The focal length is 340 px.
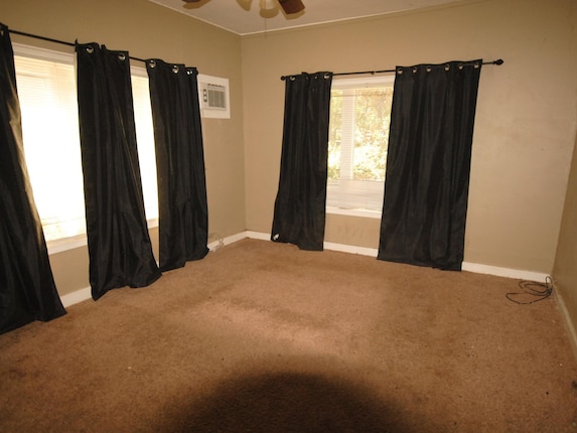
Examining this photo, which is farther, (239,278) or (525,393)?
(239,278)

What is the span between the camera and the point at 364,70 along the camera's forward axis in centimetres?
369

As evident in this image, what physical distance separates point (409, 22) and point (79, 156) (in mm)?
3322

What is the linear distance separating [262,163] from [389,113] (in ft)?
5.60

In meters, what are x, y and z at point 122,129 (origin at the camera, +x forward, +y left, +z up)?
(2.87, 1.39, 0.73)

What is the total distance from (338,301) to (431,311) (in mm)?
736

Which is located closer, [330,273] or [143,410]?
[143,410]

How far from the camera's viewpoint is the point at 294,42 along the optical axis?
4007mm

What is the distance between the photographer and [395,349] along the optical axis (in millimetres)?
2223

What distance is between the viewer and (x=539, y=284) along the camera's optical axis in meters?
3.20

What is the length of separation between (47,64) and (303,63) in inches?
99.3

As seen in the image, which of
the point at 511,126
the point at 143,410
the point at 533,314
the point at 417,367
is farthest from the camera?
the point at 511,126

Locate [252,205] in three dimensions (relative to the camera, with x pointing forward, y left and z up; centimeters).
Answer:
(468, 50, 15)

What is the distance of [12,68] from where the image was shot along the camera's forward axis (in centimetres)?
225

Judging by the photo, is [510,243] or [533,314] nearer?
[533,314]

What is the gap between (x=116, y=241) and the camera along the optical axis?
9.71 ft

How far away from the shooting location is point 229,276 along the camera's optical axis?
343cm

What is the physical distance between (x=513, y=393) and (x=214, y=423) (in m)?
1.59

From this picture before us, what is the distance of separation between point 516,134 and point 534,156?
26 cm

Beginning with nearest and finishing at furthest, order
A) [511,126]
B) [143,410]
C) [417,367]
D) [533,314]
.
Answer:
1. [143,410]
2. [417,367]
3. [533,314]
4. [511,126]

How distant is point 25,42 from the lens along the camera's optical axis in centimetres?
239

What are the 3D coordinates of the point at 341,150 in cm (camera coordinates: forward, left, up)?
(400, -63, 77)

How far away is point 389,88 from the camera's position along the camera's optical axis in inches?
143
